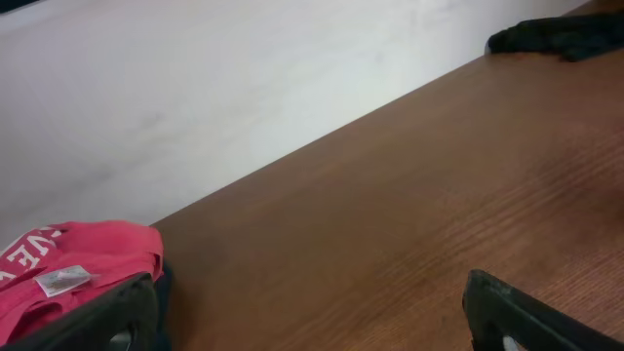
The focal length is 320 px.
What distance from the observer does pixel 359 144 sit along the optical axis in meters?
0.568

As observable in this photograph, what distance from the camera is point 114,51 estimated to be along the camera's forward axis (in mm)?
488

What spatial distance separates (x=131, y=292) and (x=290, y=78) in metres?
0.560

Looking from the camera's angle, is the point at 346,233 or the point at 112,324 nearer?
the point at 112,324

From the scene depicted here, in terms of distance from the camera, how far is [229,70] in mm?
557

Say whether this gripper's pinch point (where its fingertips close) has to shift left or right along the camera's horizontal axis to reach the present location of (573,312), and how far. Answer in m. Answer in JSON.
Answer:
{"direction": "right", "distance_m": 0.187}

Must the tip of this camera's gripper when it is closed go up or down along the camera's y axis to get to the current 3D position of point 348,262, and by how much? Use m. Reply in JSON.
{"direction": "down", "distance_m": 0.059}

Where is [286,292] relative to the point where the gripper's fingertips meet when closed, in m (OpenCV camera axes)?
(-0.028, 0.089, 0.240)

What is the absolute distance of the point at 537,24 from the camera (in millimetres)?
662

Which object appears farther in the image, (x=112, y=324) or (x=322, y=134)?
(x=322, y=134)

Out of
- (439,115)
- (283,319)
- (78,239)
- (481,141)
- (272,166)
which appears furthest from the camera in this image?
(272,166)

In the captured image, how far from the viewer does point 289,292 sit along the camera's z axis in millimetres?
334

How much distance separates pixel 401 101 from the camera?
67.3 cm

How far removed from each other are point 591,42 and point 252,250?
68.2cm

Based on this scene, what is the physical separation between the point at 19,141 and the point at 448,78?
0.795 m

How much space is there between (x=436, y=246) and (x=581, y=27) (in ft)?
1.962

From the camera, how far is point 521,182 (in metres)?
0.349

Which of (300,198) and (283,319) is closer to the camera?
(283,319)

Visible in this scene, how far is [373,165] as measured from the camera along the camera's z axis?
0.491 m

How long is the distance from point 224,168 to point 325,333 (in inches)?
16.26

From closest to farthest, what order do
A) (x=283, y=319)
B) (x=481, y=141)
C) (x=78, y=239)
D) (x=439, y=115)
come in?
(x=283, y=319)
(x=78, y=239)
(x=481, y=141)
(x=439, y=115)

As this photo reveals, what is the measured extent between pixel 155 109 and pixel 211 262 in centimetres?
28.7

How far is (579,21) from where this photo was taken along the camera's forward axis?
615mm

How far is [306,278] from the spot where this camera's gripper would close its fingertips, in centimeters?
25.8

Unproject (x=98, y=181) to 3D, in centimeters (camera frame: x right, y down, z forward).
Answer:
(-37.1, 0.9, 54.4)

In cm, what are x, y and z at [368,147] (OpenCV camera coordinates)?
(9.5, -5.0, 54.8)

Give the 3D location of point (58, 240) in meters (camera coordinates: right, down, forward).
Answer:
(-0.291, 0.073, 0.358)
